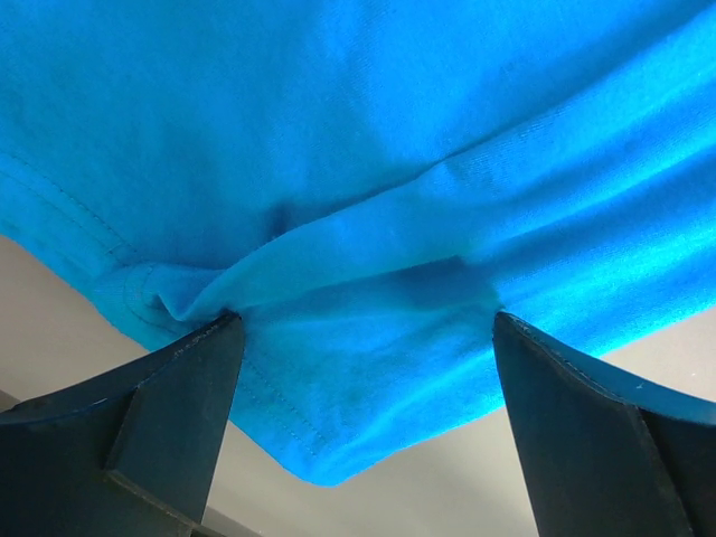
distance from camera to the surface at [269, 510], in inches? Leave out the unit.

9

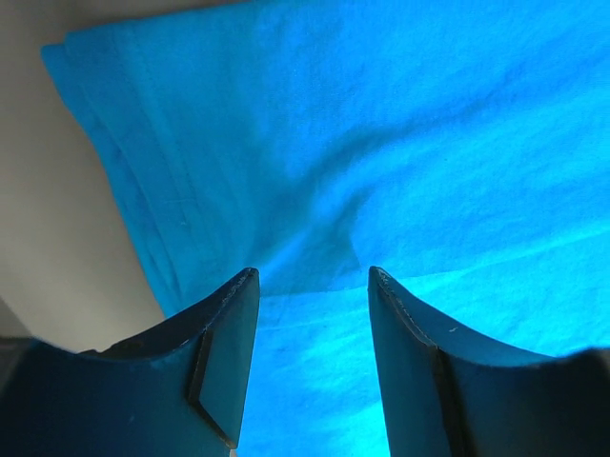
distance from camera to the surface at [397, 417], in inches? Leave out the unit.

4

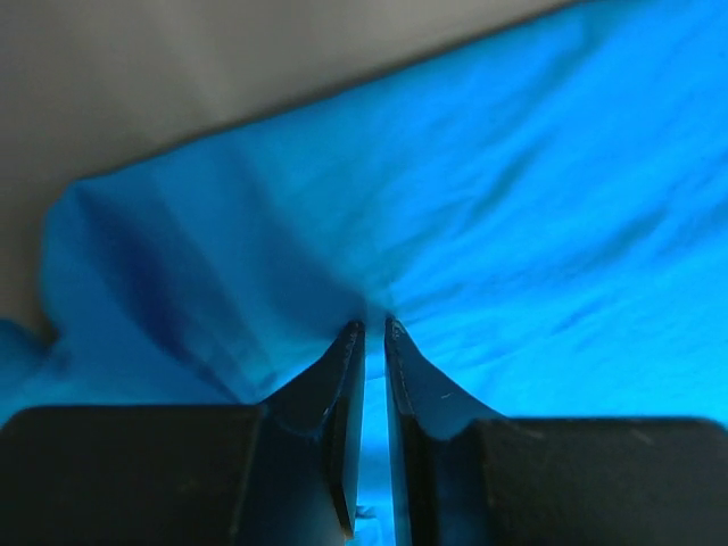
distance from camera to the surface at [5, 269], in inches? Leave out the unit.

4

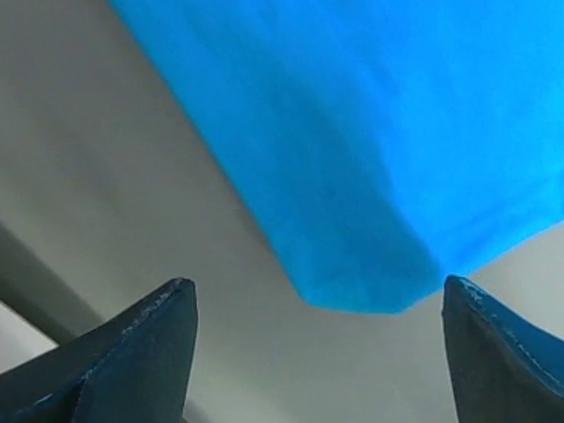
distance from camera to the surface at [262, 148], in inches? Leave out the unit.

6

